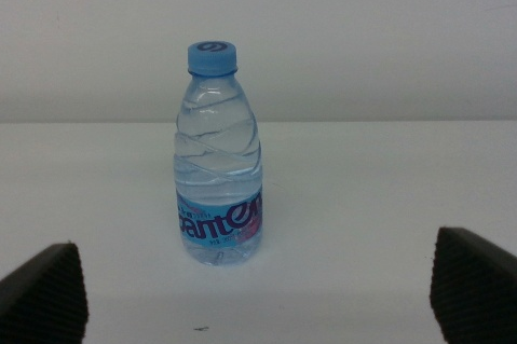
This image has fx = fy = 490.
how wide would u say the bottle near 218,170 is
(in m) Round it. I'd say 0.06 m.
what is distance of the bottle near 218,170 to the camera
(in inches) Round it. About 13 in.
